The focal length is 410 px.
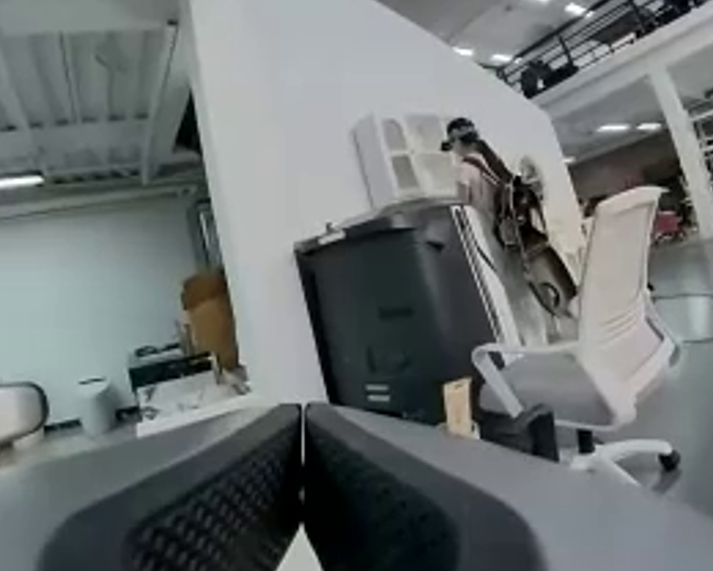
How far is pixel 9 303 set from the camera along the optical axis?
134.96 inches

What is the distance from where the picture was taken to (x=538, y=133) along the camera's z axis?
3.915 meters

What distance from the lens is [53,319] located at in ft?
12.000

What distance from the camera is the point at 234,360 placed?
2.287 meters

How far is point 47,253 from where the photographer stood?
11.936 ft

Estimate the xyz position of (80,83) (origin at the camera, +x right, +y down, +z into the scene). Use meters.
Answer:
(-2.025, -1.430, 2.410)

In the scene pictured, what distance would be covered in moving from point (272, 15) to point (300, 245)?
2048mm

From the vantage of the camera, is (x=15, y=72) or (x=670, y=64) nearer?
(x=15, y=72)

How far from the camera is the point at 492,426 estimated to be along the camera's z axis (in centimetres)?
137.0

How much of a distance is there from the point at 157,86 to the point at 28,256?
8.534 feet

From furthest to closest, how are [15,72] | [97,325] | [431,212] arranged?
[97,325], [15,72], [431,212]

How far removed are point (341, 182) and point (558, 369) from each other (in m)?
1.982

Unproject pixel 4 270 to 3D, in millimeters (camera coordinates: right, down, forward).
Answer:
(-3575, -17, 3404)

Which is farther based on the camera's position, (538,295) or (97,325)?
(97,325)

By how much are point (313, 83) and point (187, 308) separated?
1758 millimetres

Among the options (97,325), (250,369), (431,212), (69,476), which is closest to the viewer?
(69,476)

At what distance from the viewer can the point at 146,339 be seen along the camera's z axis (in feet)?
13.432

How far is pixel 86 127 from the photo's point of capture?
117.47 inches

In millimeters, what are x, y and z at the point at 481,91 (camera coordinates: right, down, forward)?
(1189, -1742, 3512)

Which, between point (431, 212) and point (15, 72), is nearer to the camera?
point (431, 212)

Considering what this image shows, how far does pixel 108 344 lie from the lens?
391.9 cm

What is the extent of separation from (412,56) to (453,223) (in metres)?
2.425

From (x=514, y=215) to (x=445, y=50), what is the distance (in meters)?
2.107
